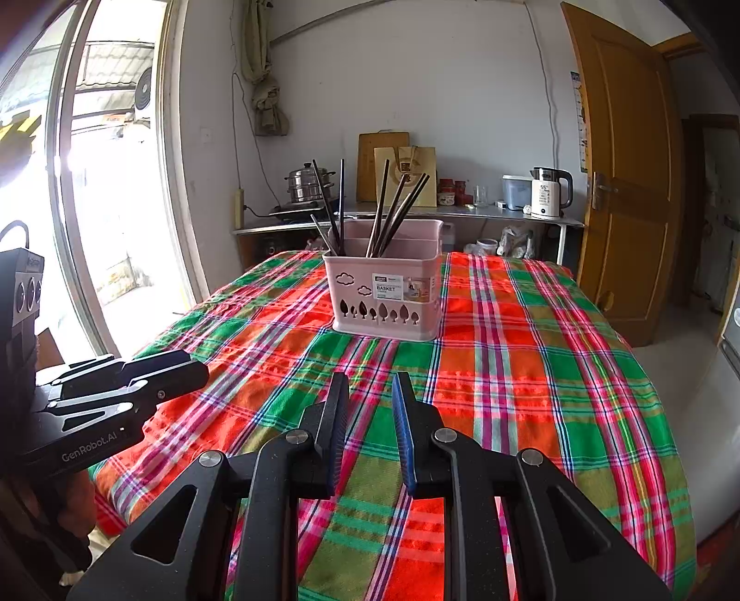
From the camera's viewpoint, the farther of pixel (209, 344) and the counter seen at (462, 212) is the counter seen at (462, 212).
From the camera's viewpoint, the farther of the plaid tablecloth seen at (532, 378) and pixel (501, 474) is the plaid tablecloth seen at (532, 378).
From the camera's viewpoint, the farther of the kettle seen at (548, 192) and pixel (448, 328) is the kettle seen at (548, 192).
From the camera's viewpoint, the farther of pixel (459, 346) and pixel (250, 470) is pixel (459, 346).
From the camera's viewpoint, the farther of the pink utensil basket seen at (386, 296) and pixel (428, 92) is pixel (428, 92).
